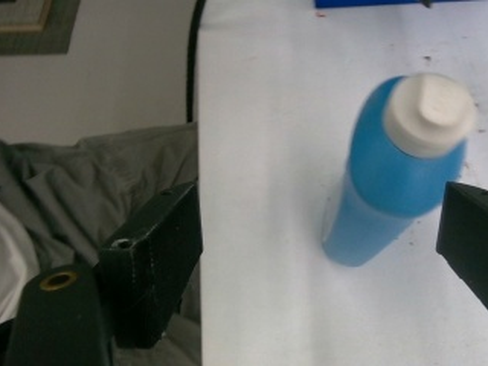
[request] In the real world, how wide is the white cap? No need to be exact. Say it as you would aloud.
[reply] Three centimetres.
